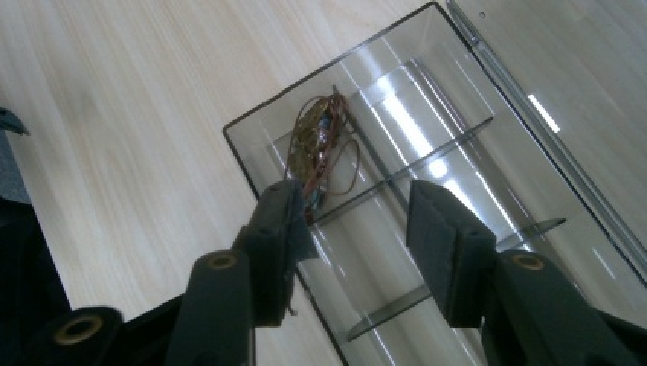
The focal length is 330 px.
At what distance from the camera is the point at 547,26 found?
19.5 cm

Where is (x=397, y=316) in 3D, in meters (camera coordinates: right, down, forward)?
(0.042, 0.074, 0.183)

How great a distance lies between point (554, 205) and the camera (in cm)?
17.9

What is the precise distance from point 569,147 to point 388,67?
0.111 m

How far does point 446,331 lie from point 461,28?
177mm

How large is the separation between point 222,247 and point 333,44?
14.6 cm

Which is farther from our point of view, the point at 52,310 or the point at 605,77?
the point at 52,310

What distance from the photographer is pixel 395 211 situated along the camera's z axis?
7.50 inches

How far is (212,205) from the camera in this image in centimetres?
20.8

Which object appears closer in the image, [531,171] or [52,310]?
[531,171]

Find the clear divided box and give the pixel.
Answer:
[460, 69]

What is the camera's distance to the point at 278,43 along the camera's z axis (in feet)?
0.714

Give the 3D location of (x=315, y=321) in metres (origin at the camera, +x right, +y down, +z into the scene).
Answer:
(-0.004, 0.079, 0.189)

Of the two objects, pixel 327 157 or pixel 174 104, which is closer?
pixel 327 157

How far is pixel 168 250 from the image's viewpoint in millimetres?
209

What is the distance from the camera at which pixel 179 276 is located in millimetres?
205

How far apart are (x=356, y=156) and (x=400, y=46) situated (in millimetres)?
66

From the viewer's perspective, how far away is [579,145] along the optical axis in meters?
0.184
